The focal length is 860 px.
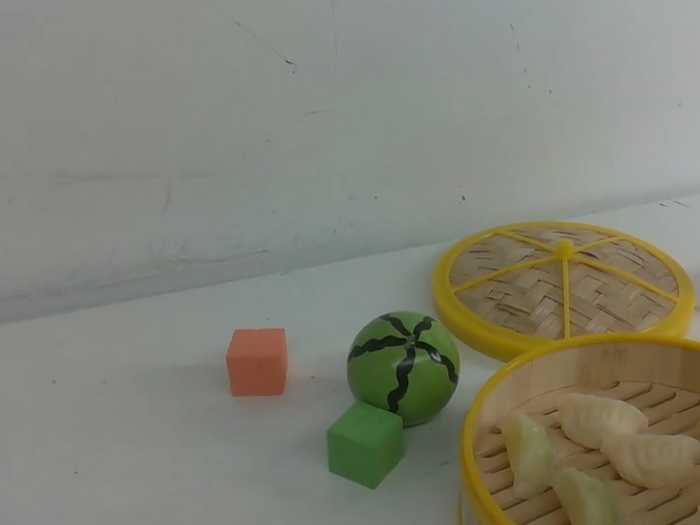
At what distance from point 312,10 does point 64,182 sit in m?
0.24

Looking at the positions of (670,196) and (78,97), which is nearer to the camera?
(78,97)

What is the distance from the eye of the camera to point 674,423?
511mm

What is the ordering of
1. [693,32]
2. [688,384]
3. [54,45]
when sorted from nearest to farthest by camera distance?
1. [688,384]
2. [54,45]
3. [693,32]

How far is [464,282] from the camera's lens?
69.6 cm

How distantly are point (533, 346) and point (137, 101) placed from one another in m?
0.36

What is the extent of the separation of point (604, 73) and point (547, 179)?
0.379 feet

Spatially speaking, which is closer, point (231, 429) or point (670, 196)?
point (231, 429)

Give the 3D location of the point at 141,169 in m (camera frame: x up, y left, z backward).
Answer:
(0.075, 0.167, -0.724)

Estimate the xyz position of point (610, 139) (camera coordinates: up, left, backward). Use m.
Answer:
(0.124, -0.259, -0.834)

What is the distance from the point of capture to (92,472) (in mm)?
561

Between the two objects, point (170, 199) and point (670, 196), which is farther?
point (670, 196)

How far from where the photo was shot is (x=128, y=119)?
2.303 ft

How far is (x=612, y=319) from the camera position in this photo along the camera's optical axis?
0.63m

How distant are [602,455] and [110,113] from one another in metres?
0.45

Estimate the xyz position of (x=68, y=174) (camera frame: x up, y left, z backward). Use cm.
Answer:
(6.9, 21.8, -71.1)

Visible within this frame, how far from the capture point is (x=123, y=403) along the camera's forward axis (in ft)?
2.04

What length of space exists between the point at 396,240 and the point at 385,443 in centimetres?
32.3

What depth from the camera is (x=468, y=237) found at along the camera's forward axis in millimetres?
759

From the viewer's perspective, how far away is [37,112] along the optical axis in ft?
2.24

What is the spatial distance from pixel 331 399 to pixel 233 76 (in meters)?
0.28

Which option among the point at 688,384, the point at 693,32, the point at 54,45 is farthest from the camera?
the point at 693,32

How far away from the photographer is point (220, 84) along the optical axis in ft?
2.32
